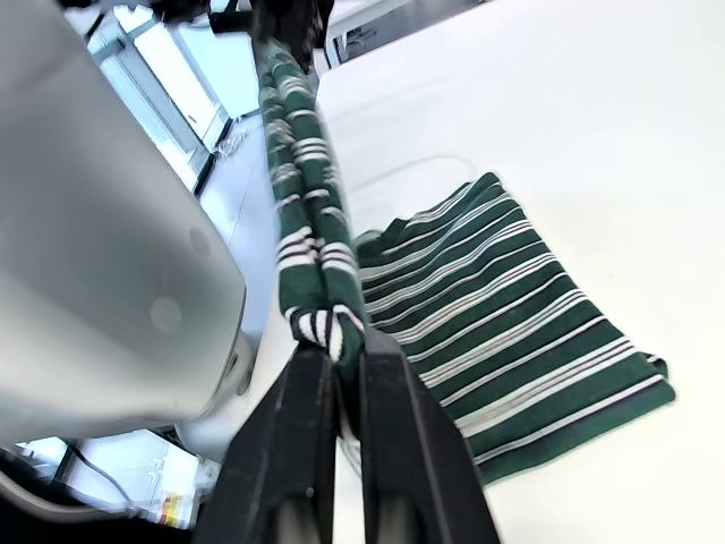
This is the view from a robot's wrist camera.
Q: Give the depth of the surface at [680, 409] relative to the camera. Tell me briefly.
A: Looking through the camera, the surface at [680, 409] is about 16.7 centimeters away.
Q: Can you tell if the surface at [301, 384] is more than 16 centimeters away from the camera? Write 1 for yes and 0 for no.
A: 0
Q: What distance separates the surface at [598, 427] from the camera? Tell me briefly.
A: The surface at [598, 427] is at a depth of 17.5 centimeters.
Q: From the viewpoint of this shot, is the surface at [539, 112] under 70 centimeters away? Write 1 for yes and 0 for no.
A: 1
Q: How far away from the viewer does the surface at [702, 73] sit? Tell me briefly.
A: Measured from the camera, the surface at [702, 73] is 29.6 centimeters away.
